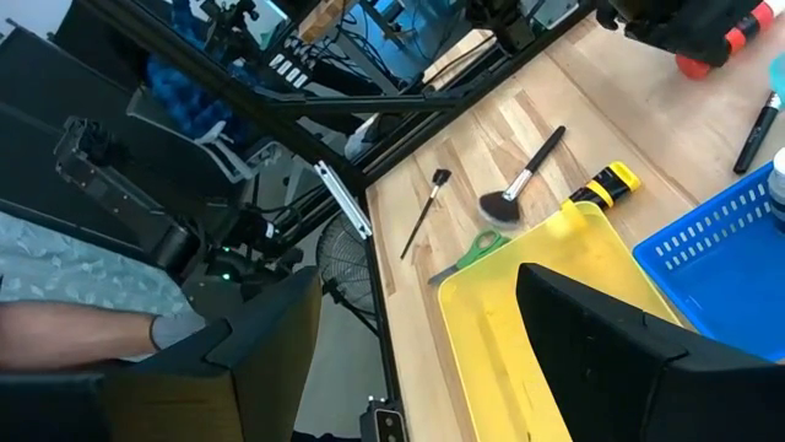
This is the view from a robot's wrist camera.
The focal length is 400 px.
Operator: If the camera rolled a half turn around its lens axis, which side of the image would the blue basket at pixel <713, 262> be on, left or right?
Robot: left
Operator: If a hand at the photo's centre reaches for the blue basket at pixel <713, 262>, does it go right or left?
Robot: right
